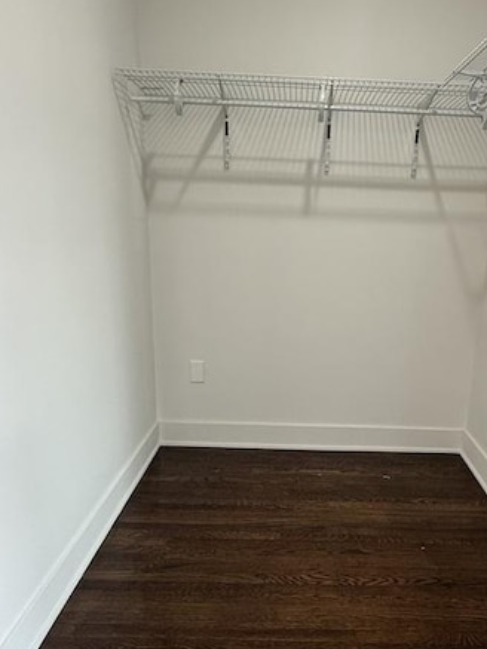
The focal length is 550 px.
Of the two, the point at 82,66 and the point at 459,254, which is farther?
the point at 459,254

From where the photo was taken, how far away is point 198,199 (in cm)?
264

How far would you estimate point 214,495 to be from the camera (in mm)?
2379

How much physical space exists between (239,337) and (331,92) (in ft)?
3.89

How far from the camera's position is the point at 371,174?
2.55m

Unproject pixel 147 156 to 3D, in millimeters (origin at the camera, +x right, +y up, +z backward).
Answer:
(-420, 754, -2614)

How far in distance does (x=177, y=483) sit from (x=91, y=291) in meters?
1.00

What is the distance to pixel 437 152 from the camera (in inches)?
98.7

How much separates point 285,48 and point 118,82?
74cm

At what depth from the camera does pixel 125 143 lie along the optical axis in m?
2.37

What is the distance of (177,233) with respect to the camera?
2.68 m

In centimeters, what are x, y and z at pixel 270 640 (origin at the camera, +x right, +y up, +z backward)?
(9, -94, -155)

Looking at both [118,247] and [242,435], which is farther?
[242,435]

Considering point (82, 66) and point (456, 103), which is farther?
point (456, 103)

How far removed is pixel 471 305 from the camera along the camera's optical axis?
2.61 metres

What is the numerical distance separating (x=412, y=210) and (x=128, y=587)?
1997 mm

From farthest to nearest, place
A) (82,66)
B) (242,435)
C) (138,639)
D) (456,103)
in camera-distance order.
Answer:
(242,435)
(456,103)
(82,66)
(138,639)

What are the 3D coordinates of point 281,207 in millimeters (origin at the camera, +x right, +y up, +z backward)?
(193, 542, -2610)

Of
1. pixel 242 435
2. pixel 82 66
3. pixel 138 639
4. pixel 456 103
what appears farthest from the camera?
pixel 242 435

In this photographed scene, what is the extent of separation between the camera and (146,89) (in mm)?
2521

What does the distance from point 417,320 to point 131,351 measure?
4.52 ft

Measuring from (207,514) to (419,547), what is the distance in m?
0.86

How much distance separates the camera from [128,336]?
94.6 inches
